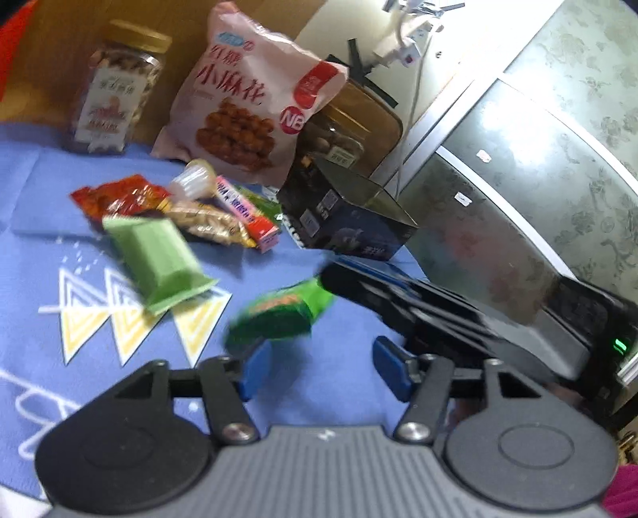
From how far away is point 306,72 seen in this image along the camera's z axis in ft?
1.197

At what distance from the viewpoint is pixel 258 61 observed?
0.310m

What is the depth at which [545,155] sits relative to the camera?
489 millimetres

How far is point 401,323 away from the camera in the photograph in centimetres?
14.4

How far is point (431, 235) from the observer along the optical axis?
2.207 ft

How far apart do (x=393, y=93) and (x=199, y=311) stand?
23.68 inches

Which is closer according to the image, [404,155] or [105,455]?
[105,455]

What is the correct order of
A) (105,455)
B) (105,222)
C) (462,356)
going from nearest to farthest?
(105,455)
(462,356)
(105,222)

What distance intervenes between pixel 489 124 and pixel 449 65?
180 millimetres

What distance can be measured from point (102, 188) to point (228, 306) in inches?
6.53

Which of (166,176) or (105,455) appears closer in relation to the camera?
(105,455)

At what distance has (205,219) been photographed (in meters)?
0.242

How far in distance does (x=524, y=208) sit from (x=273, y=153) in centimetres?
52.1

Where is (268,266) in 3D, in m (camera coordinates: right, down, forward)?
(-0.058, -0.007, 0.296)

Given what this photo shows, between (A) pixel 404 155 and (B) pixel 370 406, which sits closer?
(B) pixel 370 406

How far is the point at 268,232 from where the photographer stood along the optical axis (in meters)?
0.283

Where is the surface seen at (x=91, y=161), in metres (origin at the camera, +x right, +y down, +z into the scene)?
(-0.261, -0.125, 0.235)

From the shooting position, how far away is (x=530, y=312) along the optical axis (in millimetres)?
522

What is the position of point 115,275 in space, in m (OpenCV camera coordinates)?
(-0.149, 0.002, 0.172)

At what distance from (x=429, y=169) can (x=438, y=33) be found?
1.136 feet

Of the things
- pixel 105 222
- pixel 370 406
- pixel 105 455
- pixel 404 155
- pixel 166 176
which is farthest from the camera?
pixel 404 155

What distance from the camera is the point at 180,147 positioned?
0.347m

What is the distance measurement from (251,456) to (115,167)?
33.9 centimetres
